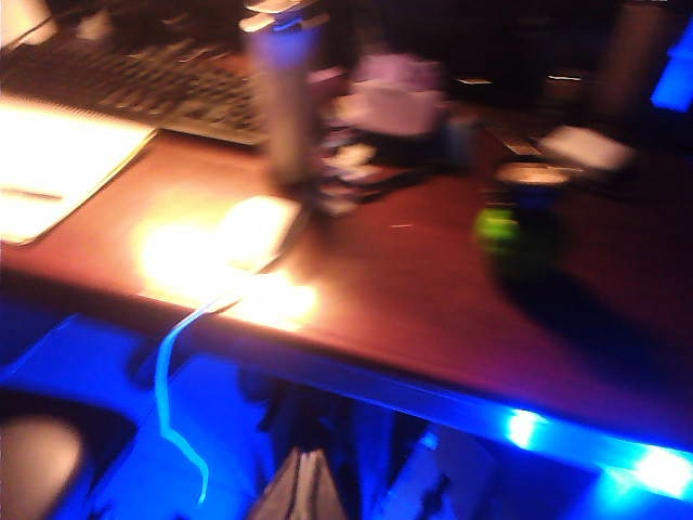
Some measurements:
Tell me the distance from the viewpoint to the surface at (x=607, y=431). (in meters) That's 0.383 m.
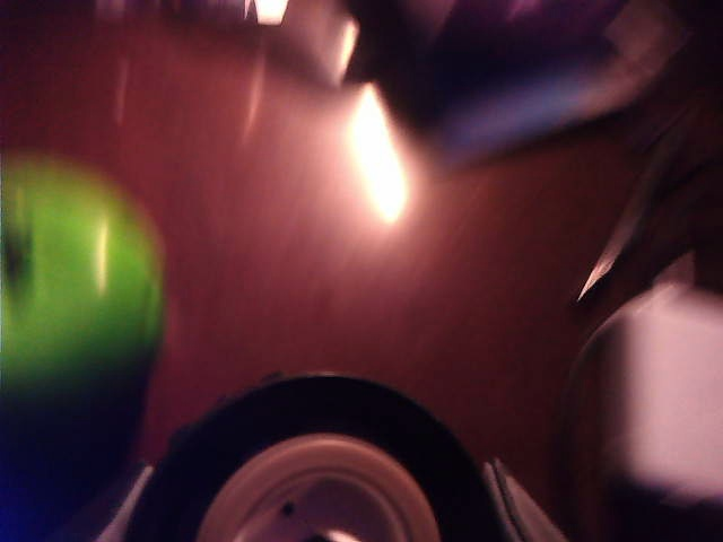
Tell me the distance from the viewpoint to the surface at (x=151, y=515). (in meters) That's 0.085 m.
